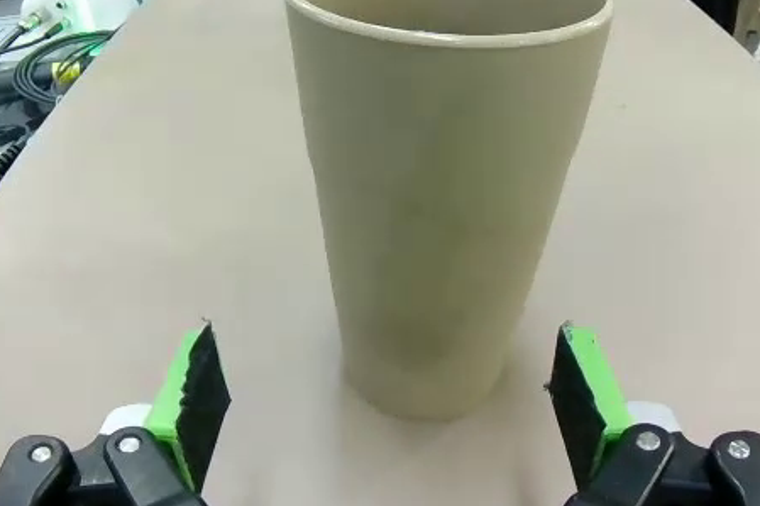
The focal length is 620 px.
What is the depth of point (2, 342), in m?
0.243
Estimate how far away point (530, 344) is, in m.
0.254
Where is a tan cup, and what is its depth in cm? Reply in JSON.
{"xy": [449, 51], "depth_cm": 12.5}
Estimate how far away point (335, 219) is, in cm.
17.7
